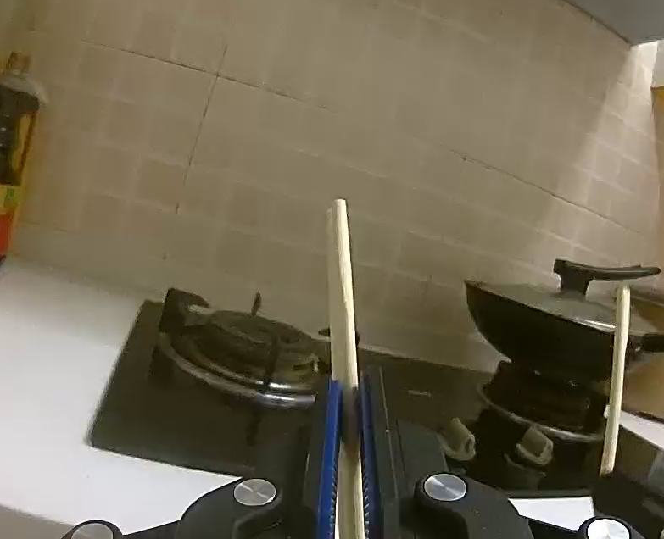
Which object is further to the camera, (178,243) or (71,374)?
(178,243)

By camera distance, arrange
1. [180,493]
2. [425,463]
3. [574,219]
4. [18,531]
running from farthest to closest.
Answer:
[574,219], [180,493], [18,531], [425,463]

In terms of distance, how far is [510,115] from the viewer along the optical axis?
35.87 inches

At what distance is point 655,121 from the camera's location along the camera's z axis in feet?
3.311

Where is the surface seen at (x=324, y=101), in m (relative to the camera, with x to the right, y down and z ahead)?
(-0.014, -0.275, 0.824)

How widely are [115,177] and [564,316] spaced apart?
67.2 centimetres

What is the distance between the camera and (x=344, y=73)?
82.4cm

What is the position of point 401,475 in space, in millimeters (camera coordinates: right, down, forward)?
(11, 35, 82)

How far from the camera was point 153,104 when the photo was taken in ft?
2.486

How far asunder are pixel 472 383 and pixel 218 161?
20.72 inches

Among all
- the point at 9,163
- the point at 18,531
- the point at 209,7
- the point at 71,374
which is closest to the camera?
the point at 18,531

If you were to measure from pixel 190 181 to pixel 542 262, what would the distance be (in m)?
0.678

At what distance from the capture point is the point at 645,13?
823 mm

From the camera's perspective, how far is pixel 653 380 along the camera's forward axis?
0.836 metres

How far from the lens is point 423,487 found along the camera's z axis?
0.076m

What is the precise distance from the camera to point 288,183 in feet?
2.734

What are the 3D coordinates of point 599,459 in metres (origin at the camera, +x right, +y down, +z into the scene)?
(0.321, 0.232, 0.542)

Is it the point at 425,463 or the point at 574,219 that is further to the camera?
the point at 574,219

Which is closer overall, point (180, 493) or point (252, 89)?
point (180, 493)

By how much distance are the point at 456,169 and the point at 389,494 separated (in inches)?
34.58

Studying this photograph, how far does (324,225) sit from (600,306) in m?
0.452

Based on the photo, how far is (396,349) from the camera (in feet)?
3.051

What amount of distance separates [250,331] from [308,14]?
0.538m
